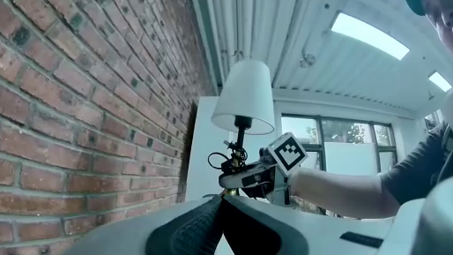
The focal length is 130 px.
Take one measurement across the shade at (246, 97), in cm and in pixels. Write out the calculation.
True size ≈ 12.2 cm
Endpoints: (219, 97), (271, 97)
Size in the image = 271 − 219 = 52 px
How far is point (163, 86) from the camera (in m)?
0.63
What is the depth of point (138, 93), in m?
0.46
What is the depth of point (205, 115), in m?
0.97
